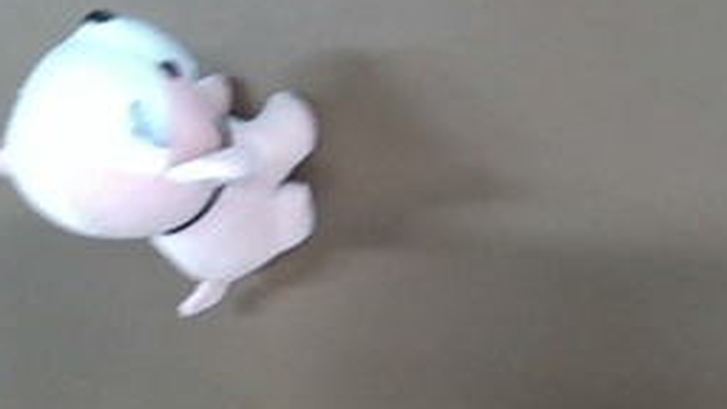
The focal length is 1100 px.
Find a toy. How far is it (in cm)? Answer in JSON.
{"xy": [123, 146], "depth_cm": 52.9}
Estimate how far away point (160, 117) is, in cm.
53.6
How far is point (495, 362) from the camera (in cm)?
65.8
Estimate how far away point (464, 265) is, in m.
0.653
